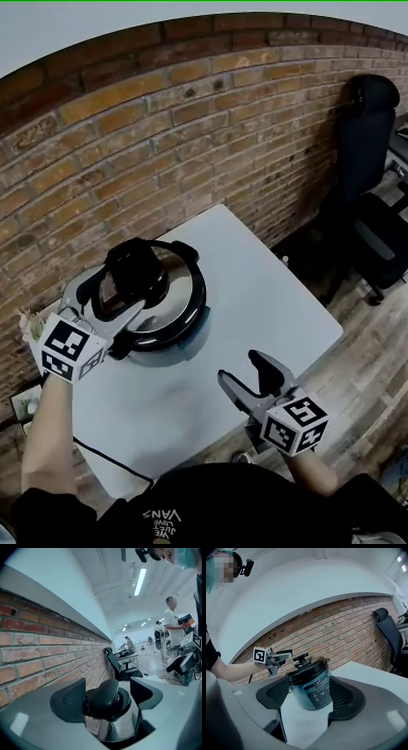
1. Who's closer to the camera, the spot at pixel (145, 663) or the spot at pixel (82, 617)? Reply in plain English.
Depth-wise, of the spot at pixel (145, 663) and the spot at pixel (82, 617), the nearer is the spot at pixel (82, 617).
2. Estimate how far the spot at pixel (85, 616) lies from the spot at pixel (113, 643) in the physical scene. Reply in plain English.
The straight-line distance between the spot at pixel (113, 643) and the spot at pixel (85, 616) is 253 centimetres.
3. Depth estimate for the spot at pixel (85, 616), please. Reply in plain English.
Relative to the camera, the spot at pixel (85, 616) sits at a depth of 46 centimetres.
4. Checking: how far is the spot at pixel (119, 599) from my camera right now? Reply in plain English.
The spot at pixel (119, 599) is at a depth of 205 centimetres.
